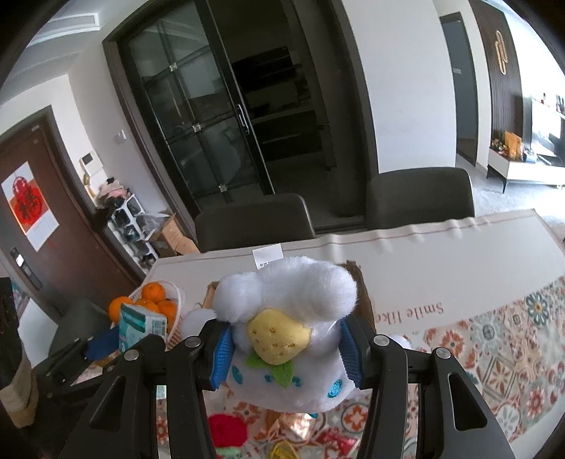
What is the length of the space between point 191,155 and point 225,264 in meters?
1.19

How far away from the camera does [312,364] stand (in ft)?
0.28

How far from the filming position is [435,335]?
0.985 ft

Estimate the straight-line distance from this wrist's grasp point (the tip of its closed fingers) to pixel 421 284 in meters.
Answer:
0.39

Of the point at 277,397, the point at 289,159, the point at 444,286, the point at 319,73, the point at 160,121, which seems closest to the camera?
the point at 277,397

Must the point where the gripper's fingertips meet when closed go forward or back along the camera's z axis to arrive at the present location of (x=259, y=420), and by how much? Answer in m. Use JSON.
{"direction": "forward", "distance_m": 0.147}

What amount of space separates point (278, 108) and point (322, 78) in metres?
1.95

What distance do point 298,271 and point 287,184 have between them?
2.54 metres

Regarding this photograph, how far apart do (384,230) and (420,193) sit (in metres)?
0.17

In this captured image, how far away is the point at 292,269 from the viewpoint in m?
0.10

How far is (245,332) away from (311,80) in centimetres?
152.1

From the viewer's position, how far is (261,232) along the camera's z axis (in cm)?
62.4

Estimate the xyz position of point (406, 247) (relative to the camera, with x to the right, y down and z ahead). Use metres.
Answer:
(0.295, 0.011, 0.473)

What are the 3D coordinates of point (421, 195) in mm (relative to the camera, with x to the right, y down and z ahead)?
(390, -137, 529)

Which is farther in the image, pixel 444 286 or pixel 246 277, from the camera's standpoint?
pixel 444 286

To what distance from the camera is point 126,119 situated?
108.8cm

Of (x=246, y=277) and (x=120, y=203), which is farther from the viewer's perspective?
(x=120, y=203)

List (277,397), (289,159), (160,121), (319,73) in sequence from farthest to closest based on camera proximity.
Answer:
(289,159) → (160,121) → (319,73) → (277,397)

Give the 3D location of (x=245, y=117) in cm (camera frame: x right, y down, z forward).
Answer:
(-25.7, -79.7, 119.8)

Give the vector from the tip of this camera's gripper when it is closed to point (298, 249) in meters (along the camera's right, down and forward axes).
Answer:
(0.033, -0.019, 0.445)

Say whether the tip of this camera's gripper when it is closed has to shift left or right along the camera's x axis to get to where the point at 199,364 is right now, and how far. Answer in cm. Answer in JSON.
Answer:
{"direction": "left", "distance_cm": 3.4}

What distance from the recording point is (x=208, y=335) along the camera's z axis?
8.4cm

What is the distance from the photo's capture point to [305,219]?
0.58 meters

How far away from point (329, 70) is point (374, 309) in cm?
139.7

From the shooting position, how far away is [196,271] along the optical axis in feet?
2.05

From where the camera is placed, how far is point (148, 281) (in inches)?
26.06

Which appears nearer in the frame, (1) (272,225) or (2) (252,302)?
(2) (252,302)
